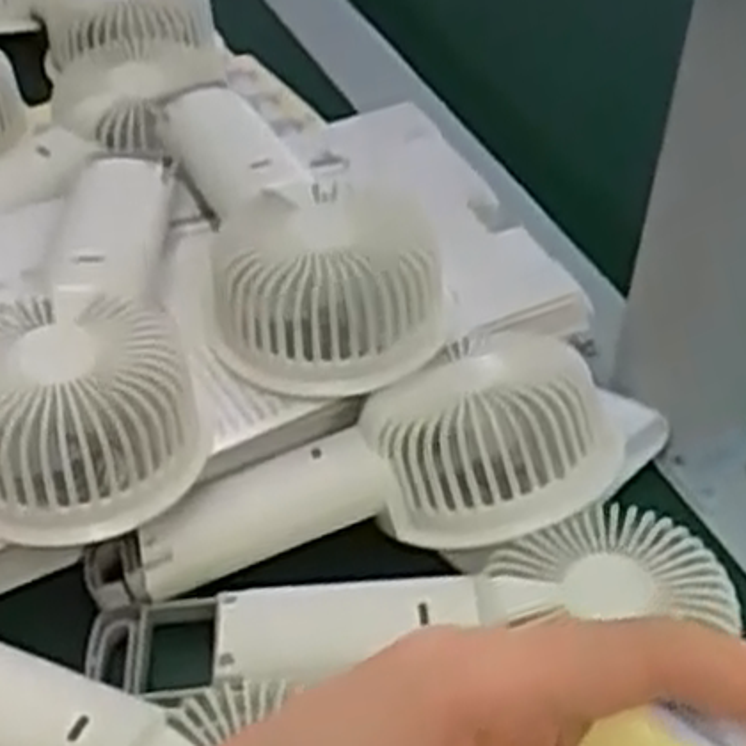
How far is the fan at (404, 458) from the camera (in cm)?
43.7
